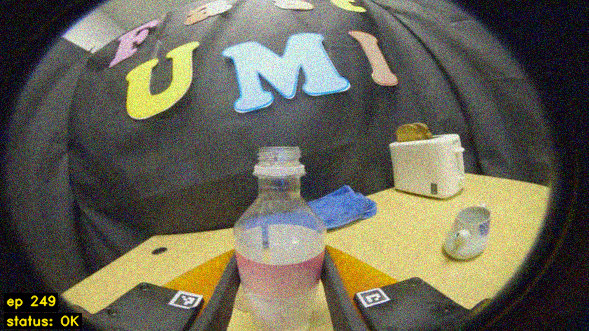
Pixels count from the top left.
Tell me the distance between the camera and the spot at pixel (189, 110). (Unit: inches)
Looks like 19.4 inches.
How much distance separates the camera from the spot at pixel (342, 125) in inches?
Looks like 21.5 inches.
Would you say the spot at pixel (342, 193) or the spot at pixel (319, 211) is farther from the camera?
It would be the spot at pixel (342, 193).
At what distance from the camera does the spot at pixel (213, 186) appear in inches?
Roughly 20.3 inches from the viewpoint.
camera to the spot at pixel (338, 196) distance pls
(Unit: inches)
Approximately 21.0 inches.
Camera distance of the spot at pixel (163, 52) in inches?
It's roughly 18.1 inches from the lens.
